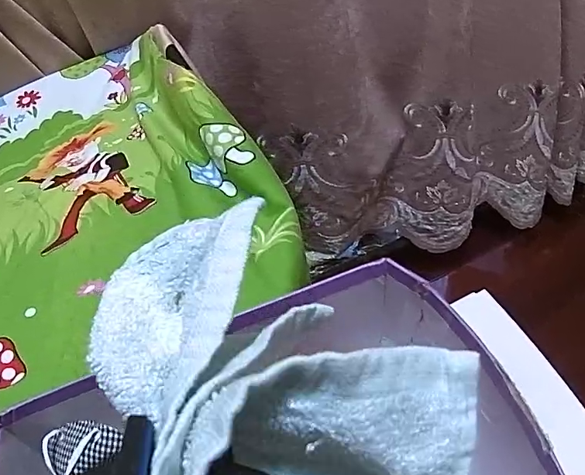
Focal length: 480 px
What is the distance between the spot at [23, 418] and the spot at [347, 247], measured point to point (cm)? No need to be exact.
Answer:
Just about 81 cm.
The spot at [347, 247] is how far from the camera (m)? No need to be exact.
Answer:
It's 1.01 m away.
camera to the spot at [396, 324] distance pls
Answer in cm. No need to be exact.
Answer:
Close to 34 cm.
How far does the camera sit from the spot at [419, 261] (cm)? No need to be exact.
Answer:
Roughly 112 cm from the viewpoint.
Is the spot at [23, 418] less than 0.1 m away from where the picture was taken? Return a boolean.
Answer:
false
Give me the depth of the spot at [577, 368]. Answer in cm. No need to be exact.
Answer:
The spot at [577, 368] sits about 92 cm away.
